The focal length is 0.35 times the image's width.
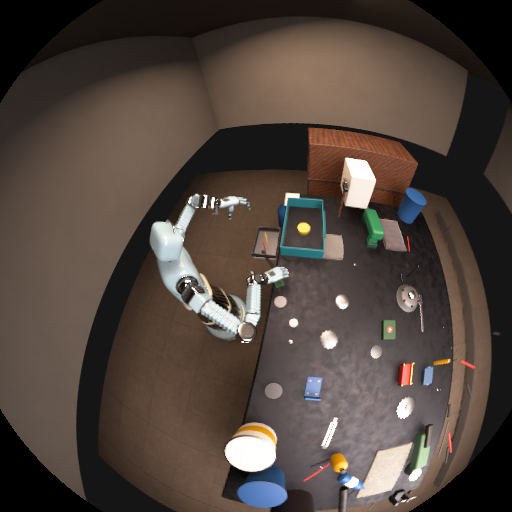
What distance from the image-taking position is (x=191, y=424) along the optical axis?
1.261 m

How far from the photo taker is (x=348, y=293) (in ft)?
3.472

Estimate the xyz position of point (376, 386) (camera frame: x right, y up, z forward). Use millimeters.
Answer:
(721, -781, 700)

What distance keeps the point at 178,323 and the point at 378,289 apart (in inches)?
82.83

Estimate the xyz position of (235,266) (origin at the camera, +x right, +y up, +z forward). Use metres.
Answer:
(-0.259, -0.133, 2.260)

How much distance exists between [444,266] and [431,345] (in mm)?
1964

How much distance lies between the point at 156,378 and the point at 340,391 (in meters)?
2.016

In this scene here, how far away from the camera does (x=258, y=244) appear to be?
4.606ft

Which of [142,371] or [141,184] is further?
[142,371]

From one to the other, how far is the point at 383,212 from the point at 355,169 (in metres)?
0.582

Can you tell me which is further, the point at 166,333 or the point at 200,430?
the point at 166,333

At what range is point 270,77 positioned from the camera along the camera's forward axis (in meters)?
1.263

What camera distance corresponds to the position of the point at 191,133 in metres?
1.461

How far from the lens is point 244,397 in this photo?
141.8 cm

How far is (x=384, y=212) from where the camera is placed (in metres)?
1.359

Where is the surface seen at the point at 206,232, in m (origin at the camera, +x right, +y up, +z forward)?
(-0.758, 0.360, 2.665)

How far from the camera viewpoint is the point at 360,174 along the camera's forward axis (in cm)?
105.2

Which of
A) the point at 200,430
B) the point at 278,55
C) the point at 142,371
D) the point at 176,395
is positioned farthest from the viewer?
the point at 142,371

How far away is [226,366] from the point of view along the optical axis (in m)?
1.623

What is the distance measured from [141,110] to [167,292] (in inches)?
83.71

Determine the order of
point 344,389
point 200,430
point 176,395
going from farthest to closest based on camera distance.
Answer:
1. point 176,395
2. point 200,430
3. point 344,389

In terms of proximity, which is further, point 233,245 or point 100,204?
point 233,245

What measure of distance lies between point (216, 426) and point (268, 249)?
6.263 ft
